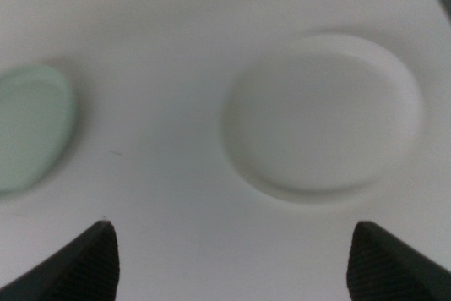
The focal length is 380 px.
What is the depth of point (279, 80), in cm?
40.0
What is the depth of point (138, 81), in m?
0.454
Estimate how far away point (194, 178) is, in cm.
38.6
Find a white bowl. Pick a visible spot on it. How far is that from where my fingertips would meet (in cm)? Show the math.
Where the fingertips would meet: pixel (233, 249), depth ≈ 11.9 cm
White bowl: pixel (326, 115), depth ≈ 37.4 cm
Forward = object depth − fingertip depth = 37.4 − 11.9 = 25.5 cm
Right of the fingertips ≈ 10.5 cm
Down from the fingertips ≈ -6.3 cm
Total distance = √(forward² + right² + down²) = √(25.5² + 10.5² + (-6.3)²) = 28.3 cm
